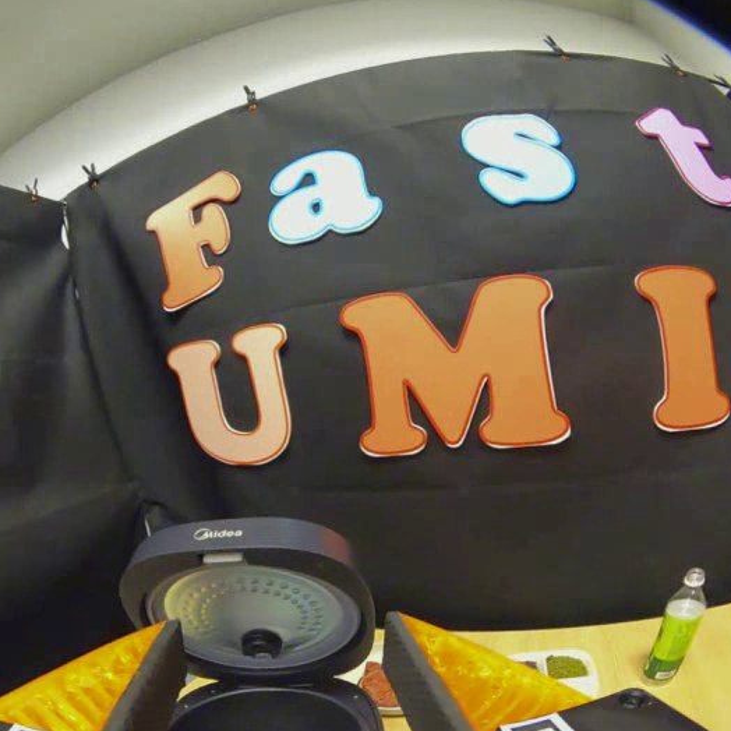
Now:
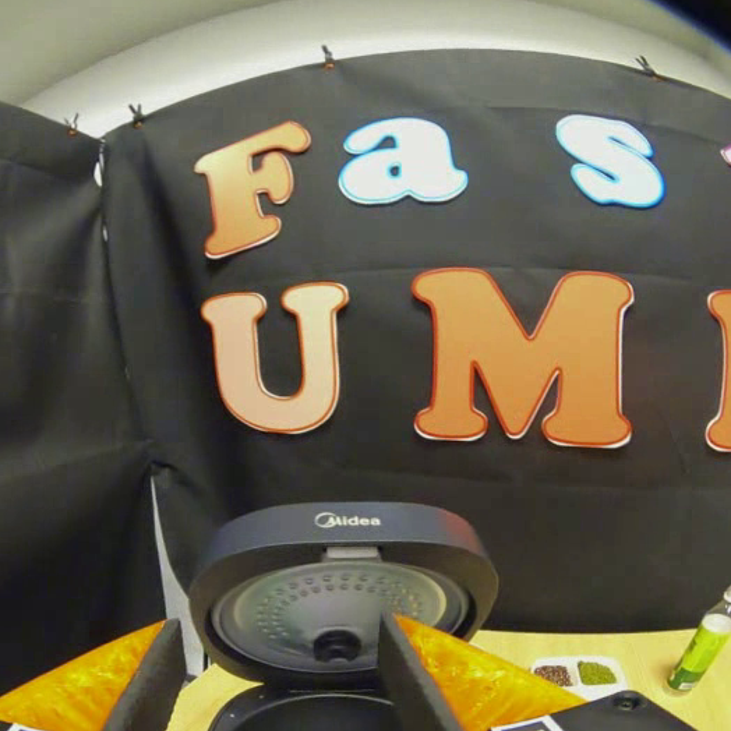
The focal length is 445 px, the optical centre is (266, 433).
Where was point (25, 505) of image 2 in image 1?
[29, 546]
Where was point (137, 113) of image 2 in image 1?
[91, 173]
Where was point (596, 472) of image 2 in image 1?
[542, 469]
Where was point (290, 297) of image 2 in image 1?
[238, 341]
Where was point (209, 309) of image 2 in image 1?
[174, 358]
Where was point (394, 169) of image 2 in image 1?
[315, 205]
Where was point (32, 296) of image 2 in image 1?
[16, 360]
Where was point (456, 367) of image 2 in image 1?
[390, 387]
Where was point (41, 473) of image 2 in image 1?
[41, 517]
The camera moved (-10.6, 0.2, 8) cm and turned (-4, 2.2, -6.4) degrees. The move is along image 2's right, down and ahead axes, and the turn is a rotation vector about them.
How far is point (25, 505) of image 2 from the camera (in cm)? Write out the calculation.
Match in image 1: (29, 546)
Lens distortion: too large to triangulate
Depth by eye ≈ 73.0 cm
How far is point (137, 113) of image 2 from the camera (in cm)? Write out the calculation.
Match in image 1: (91, 173)
Lens distortion: too large to triangulate
Depth by eye ≈ 92.5 cm
